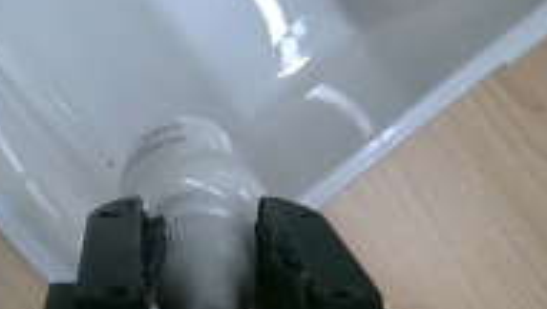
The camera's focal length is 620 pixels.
[request] How much is the distance from point (35, 238) to point (322, 270)? Measure in millimeters. Roughly is fine.
[reply] 97
[request] point (345, 201) further than 200mm from cam
[reply] Yes
[request] Camera distance of point (15, 115)? Measure in millimeters. Roughly is fine.
[reply] 263
